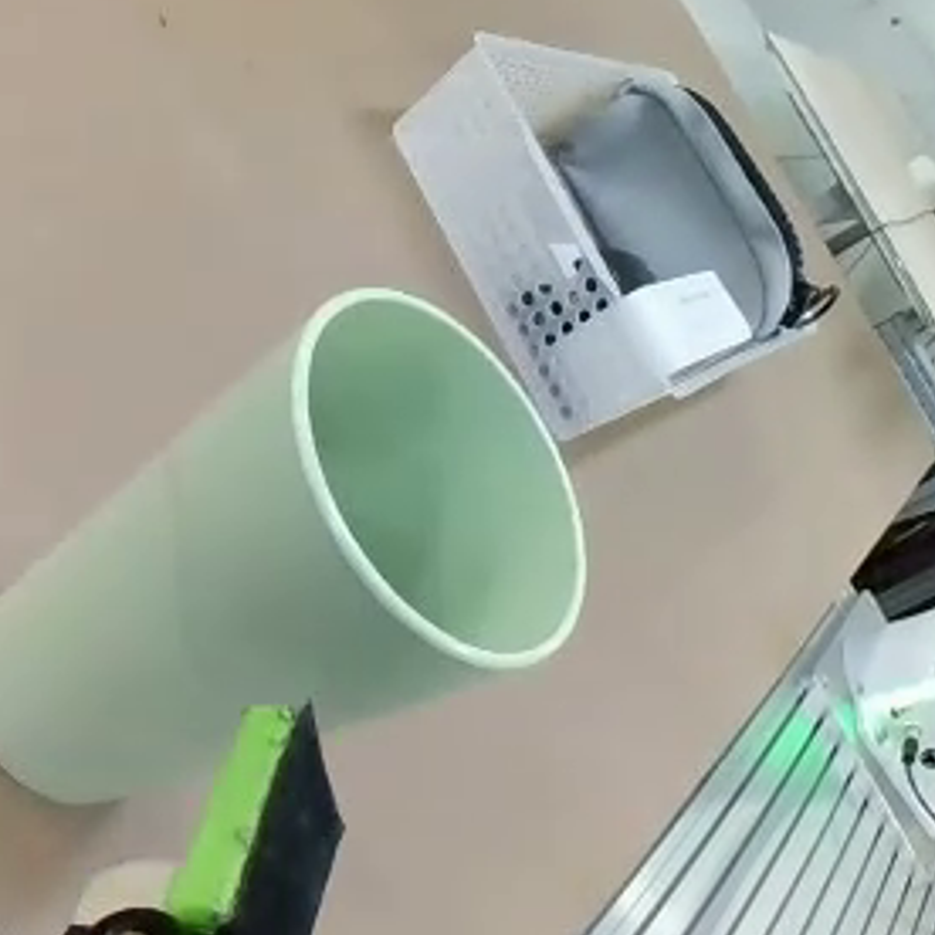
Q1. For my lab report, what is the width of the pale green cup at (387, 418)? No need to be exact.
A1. 74 millimetres

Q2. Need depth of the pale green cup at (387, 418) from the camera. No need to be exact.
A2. 299 millimetres

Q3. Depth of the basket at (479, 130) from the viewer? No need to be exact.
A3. 615 millimetres

